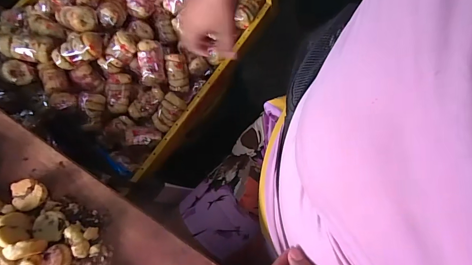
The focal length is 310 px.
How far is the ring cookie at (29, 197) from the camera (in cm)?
40.7
